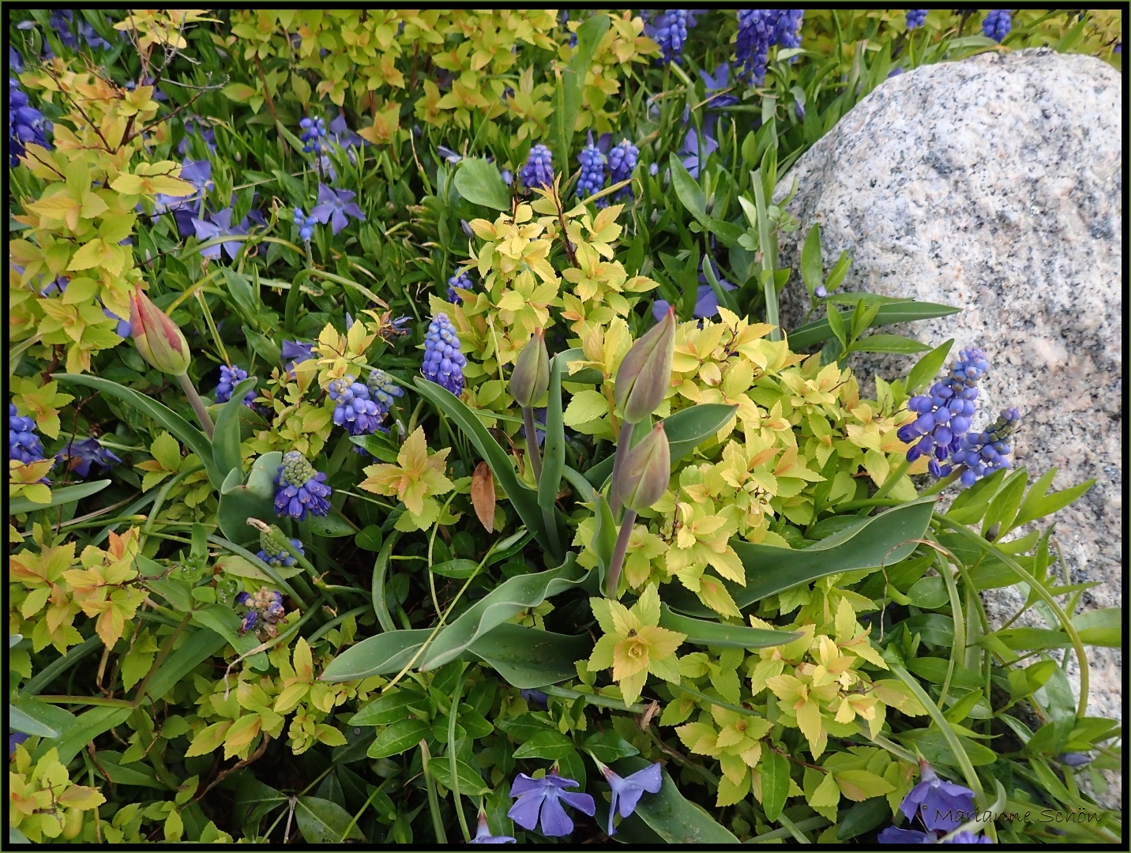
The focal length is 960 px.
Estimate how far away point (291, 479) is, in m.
0.458
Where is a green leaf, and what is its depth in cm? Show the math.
Position in the image: (818, 556)
Edges: (670, 606), (929, 520)
Apparent size = √((929 - 670)² + (606 - 520)²) = 273 px
Physical size ≈ 12.1 cm
Depth = focal length × physical size / apparent size = 960 × 12.1 / 273 = 42.5 cm
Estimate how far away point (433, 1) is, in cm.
64.3
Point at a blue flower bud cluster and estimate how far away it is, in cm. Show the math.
Position in the image: (945, 411)
Edges: (914, 460), (978, 348)
Apparent size = √((978 - 914)² + (460 - 348)²) = 129 px
Physical size ≈ 5.7 cm
Depth = focal length × physical size / apparent size = 960 × 5.7 / 129 = 42.4 cm
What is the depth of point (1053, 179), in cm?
55.3
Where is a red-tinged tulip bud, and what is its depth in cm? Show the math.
Position in the image: (647, 371)
Edges: (628, 421), (670, 309)
Apparent size = √((670 - 628)² + (421 - 309)²) = 120 px
Physical size ≈ 4.5 cm
Depth = focal length × physical size / apparent size = 960 × 4.5 / 120 = 36.0 cm
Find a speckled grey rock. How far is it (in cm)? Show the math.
Position in the image: (1002, 258)
Edges: (934, 65), (1121, 716)
Apparent size = √((1121 - 934)² + (716 - 65)²) = 677 px
Physical size ≈ 38.8 cm
Depth = focal length × physical size / apparent size = 960 × 38.8 / 677 = 55.0 cm
